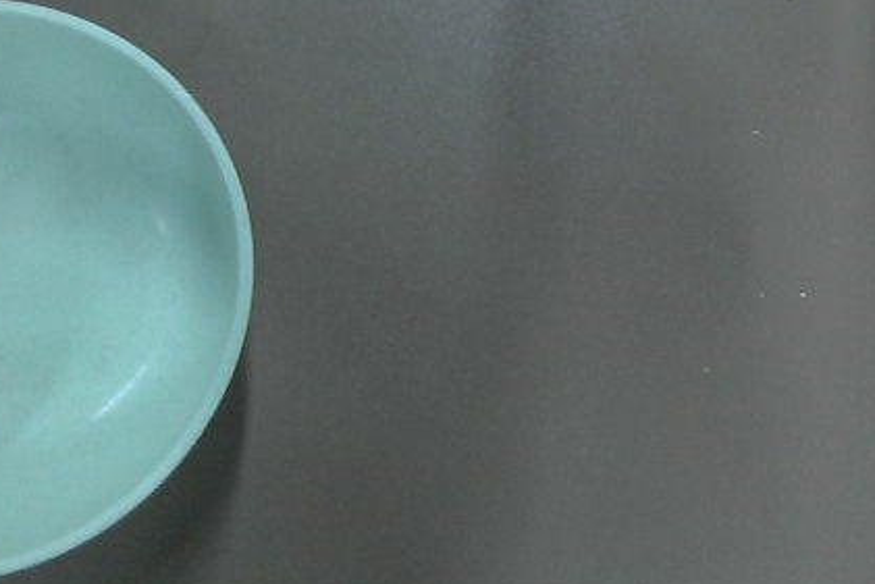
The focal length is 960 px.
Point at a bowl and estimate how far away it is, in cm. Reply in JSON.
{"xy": [61, 233], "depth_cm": 27.6}
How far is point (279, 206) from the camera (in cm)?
28.8
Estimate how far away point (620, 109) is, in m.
0.302
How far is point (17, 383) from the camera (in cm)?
26.8
